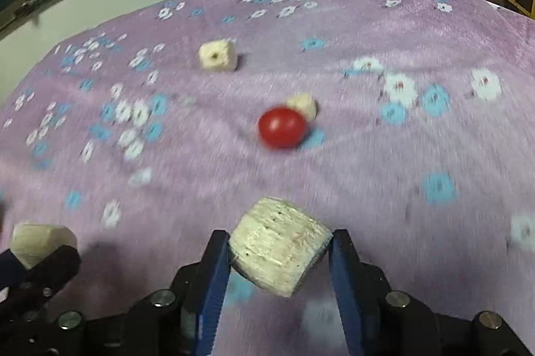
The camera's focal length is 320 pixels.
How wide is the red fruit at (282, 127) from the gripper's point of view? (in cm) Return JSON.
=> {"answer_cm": 3.0}
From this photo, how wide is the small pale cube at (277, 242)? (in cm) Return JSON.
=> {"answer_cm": 2.9}
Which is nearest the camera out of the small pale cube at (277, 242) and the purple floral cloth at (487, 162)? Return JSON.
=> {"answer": "small pale cube"}
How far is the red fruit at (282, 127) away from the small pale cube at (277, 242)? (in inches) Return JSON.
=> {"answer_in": 4.0}
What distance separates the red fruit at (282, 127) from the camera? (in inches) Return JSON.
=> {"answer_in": 7.5}
